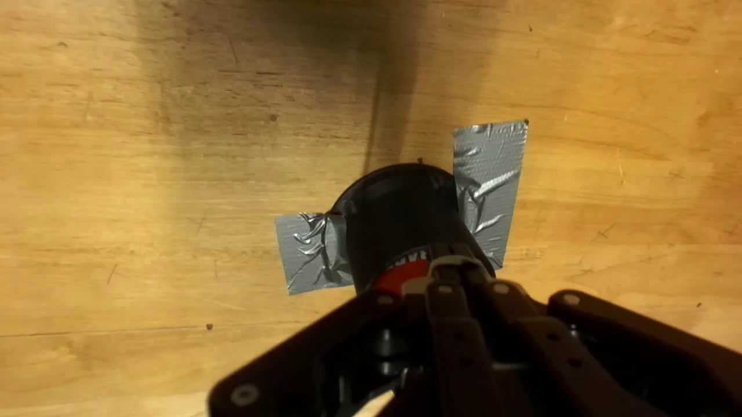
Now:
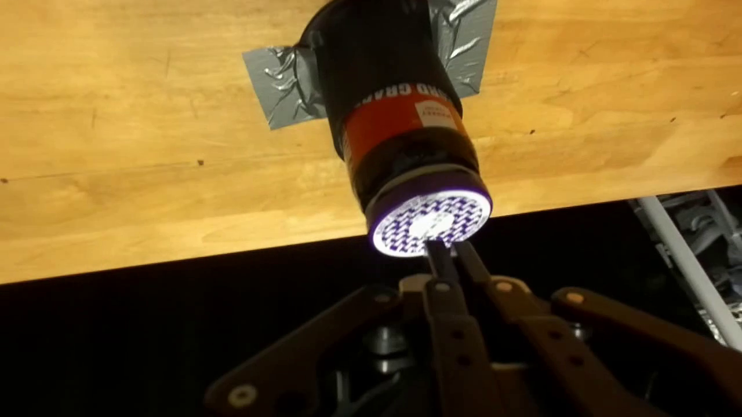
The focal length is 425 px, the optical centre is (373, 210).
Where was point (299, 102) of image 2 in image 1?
[322, 268]
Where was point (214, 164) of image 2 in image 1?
[222, 329]
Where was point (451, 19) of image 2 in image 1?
[476, 197]
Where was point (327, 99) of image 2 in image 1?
[354, 264]
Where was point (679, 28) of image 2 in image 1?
[689, 216]
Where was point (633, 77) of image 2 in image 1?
[652, 260]
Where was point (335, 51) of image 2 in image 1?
[367, 219]
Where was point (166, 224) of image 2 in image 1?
[154, 398]
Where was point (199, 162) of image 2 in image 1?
[208, 326]
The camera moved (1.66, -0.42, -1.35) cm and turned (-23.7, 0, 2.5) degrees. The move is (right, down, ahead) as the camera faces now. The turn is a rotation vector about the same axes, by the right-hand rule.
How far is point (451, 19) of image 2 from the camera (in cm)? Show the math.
Match in image 1: (476, 197)
Lens distortion: small
Corrected for the turn = (476, 197) rotated by (23.7, 0, -2.5) degrees = (482, 2)
Disparity in x = 482 - 451 = 31 px
Pixels from centre = 482 - 373 = 109 px
Depth = (focal length · move right - pixels from centre · move ahead) / disparity = (425 · 1.66 - 109 · (-1.35)) / 31 = (705.5 - (-147.15)) / 31 = 852.65 / 31 = 27.5 cm
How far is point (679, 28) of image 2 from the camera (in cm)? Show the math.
Match in image 1: (689, 216)
Lens distortion: small
Corrected for the turn = (689, 216) rotated by (23.7, 0, -2.5) degrees = (714, 15)
Disparity in x = 714 - 679 = 35 px
Pixels from centre = 714 - 373 = 341 px
Depth = (focal length · move right - pixels from centre · move ahead) / disparity = (425 · 1.66 - 341 · (-1.35)) / 35 = (705.5 - (-460.35)) / 35 = 1165.85 / 35 = 33.3 cm
